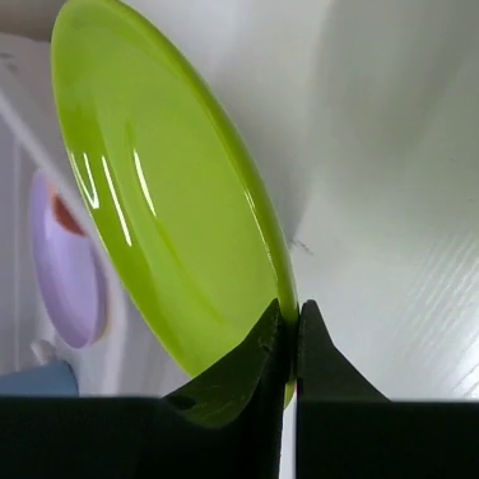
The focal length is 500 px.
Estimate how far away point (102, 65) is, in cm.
18.4
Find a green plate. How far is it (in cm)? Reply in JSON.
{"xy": [173, 193], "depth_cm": 20.0}
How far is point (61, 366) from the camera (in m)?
0.694
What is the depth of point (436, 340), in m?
0.260
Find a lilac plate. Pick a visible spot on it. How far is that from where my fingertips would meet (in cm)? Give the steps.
Where the fingertips would meet: at (294, 310), depth ≈ 14.9 cm
Lilac plate: at (66, 261), depth ≈ 56.8 cm
Ahead = object depth - fingertip depth = 56.8 - 14.9 = 41.9 cm
Right of the fingertips ≈ -27.7 cm
Down from the fingertips ≈ -0.1 cm
Straight-line distance = √(ahead² + right² + down²) = √(41.9² + (-27.7)² + (-0.1)²) = 50.2 cm
